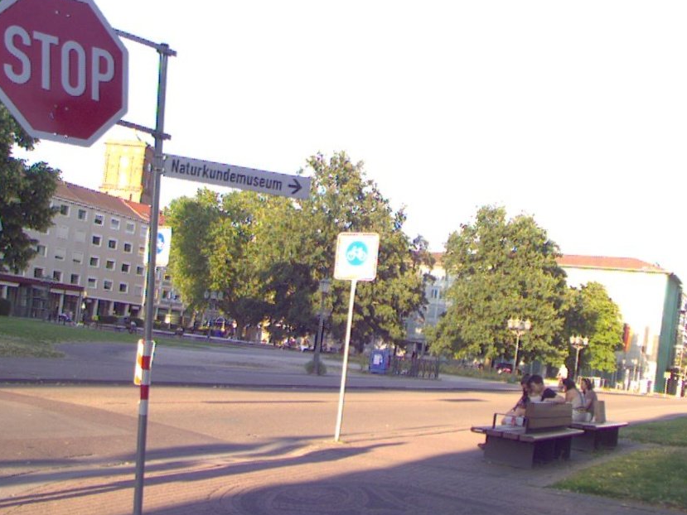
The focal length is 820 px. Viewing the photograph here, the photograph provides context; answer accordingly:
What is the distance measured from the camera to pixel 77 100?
16.5 ft

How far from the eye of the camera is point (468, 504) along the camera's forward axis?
310 inches

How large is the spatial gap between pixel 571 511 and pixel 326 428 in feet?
22.2

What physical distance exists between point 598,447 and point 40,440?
9.94 meters

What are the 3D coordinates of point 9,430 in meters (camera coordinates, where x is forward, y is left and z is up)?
(9.44, 3.95, -1.97)

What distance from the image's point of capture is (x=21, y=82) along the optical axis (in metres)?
4.83

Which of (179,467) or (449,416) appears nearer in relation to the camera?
(179,467)

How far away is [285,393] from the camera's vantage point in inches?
814

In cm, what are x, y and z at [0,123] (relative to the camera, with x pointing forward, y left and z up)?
(2043, 844, 312)

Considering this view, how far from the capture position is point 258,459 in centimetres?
968

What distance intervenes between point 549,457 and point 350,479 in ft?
14.4

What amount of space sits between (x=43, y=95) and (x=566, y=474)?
8.04 m

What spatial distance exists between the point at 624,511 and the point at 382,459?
323 centimetres

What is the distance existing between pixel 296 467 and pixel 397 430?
19.0 ft

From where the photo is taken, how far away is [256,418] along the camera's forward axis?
46.0 feet

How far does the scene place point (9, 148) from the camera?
67.8ft

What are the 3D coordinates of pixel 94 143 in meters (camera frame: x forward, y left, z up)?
(5.16, 1.55, 0.67)

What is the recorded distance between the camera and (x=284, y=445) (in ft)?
36.7

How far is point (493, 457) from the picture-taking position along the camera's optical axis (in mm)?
10981

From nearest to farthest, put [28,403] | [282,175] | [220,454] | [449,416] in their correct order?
[282,175], [220,454], [28,403], [449,416]

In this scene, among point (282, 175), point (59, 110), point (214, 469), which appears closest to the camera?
point (59, 110)

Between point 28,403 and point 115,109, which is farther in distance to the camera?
point 28,403

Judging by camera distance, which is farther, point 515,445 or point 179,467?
point 515,445
